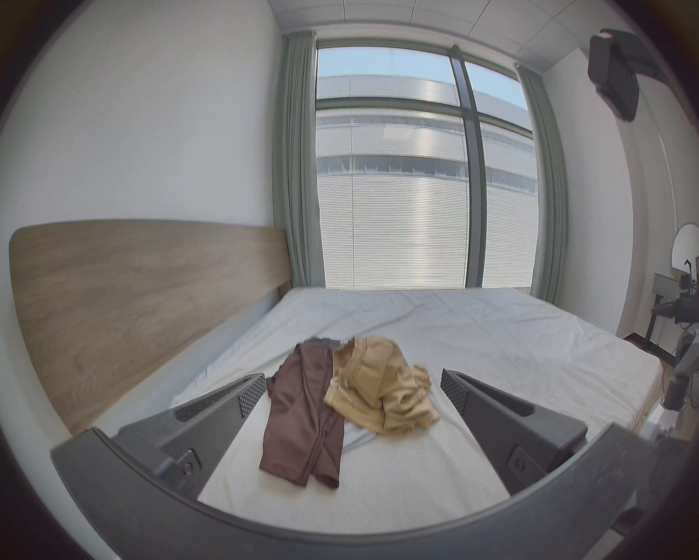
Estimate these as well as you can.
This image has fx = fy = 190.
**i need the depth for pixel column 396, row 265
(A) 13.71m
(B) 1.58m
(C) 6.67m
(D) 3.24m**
B

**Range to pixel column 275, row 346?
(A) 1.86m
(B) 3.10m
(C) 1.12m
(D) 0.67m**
D

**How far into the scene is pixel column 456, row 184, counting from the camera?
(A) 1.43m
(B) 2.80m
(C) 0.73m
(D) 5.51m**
A

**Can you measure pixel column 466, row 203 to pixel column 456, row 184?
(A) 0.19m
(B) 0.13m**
A

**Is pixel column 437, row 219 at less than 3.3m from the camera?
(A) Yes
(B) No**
A

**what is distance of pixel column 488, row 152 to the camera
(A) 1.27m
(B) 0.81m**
A

